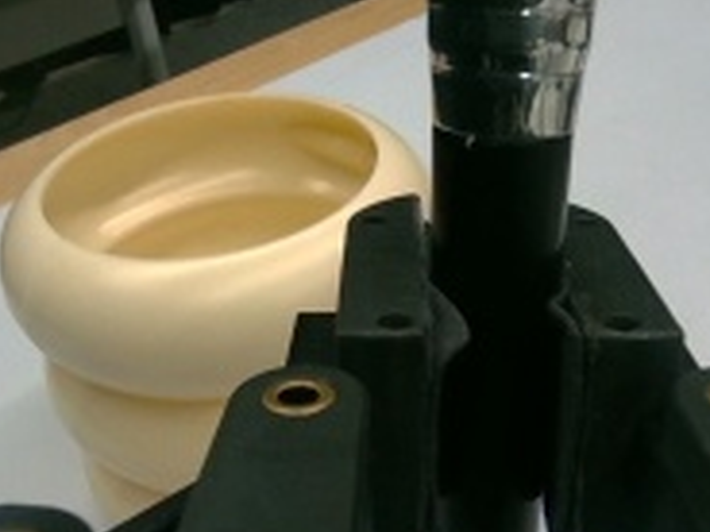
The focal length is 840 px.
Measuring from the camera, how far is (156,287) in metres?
0.17

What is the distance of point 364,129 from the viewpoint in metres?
0.21

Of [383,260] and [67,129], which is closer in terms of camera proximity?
[383,260]

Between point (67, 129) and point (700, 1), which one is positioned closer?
point (67, 129)

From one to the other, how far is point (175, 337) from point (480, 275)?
9.3cm

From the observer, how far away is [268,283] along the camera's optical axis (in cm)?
16.8

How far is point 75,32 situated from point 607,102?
1.60m

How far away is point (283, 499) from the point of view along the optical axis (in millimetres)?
64

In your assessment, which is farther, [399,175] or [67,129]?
[67,129]

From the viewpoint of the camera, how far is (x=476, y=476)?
9.7 centimetres

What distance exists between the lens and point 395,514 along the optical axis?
8.4 centimetres

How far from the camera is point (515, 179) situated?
8.8cm

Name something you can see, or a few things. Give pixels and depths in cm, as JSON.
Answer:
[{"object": "black makeup brush", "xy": [491, 225], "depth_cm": 9.0}]

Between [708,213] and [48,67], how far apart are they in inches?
83.49

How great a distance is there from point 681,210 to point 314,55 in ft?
0.98

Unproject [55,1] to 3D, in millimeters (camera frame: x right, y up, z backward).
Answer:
(-598, 531, -1759)

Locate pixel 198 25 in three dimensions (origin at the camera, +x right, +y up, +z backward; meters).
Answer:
(-0.448, 0.698, -2.507)

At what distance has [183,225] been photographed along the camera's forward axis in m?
0.24
